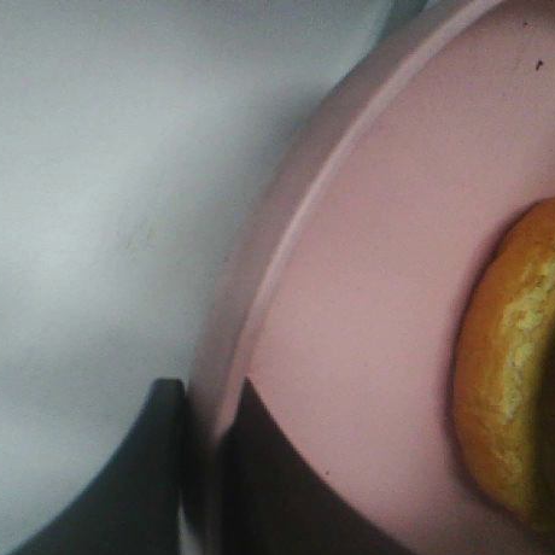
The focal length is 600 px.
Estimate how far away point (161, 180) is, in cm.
20.5
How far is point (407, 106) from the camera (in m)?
0.12
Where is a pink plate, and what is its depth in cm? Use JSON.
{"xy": [352, 302], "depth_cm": 13.2}
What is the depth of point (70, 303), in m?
0.20
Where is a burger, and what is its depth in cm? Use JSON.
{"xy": [521, 362], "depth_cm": 14.2}
